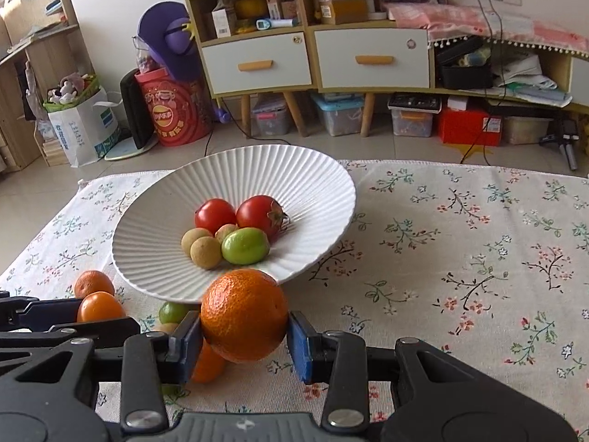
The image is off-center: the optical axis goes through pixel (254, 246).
**Question:** How is the tangerine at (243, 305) positioned relative to the camera? Give its x, y, z in cm, where the axes are x right, y down, z forward.
**Answer:** (0.0, 2.4, 12.3)

